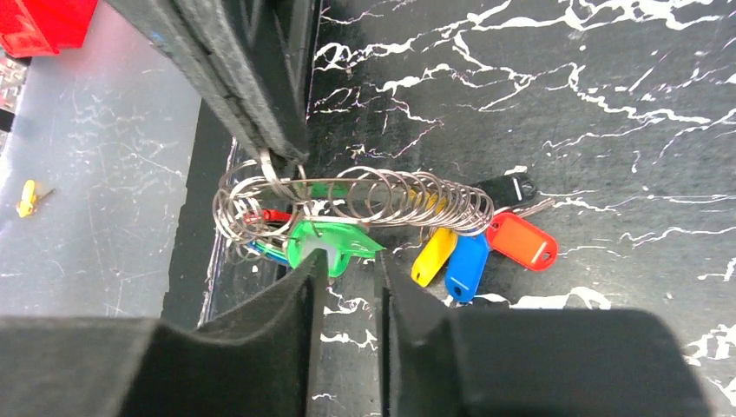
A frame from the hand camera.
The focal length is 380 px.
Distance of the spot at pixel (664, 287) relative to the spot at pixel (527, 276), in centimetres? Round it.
about 7cm

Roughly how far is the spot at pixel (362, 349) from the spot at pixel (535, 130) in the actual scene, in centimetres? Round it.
about 18cm

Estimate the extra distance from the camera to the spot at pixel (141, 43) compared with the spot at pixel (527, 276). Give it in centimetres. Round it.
about 23cm

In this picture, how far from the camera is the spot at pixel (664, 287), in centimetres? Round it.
about 20cm

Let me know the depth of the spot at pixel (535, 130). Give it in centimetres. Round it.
about 24cm

